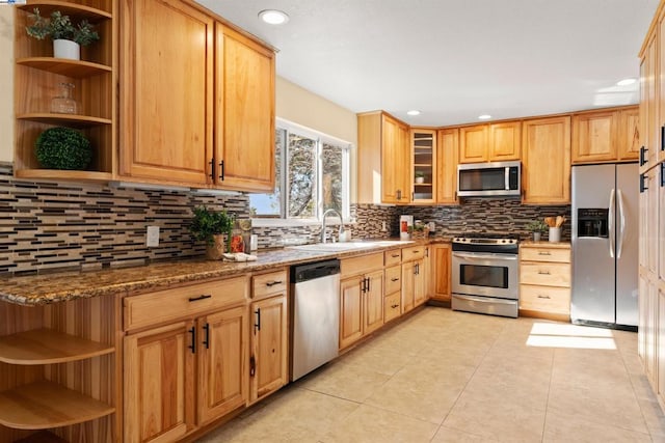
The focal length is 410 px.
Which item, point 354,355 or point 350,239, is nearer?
point 354,355

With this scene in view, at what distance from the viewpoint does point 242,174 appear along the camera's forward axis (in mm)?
2705

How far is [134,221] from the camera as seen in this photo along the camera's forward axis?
2.37 m

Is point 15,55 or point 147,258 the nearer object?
point 15,55

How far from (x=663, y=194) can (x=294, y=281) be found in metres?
2.15

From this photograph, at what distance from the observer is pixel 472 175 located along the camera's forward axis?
5164 millimetres

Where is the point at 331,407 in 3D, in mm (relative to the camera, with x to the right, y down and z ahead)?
(-3, 1136, 2488)

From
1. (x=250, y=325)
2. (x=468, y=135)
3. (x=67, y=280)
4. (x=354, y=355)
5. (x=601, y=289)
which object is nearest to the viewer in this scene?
(x=67, y=280)

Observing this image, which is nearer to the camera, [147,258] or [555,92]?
[147,258]

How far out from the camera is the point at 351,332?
3.37 metres

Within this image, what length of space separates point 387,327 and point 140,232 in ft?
8.84

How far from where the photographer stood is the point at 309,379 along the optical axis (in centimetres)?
290

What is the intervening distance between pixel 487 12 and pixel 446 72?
0.98 metres

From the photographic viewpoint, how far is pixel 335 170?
15.1 ft

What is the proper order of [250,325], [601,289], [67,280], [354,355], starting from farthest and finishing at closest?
1. [601,289]
2. [354,355]
3. [250,325]
4. [67,280]

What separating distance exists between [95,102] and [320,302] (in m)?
1.83

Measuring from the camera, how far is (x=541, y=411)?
2451 millimetres

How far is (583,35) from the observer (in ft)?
8.79

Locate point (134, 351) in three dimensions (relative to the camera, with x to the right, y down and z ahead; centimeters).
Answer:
(-83, 54, 170)

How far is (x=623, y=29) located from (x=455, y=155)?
281 cm

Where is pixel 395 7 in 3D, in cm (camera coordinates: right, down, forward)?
(36, -123, 235)

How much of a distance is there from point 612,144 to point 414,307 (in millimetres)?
2802

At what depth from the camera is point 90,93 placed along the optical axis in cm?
204
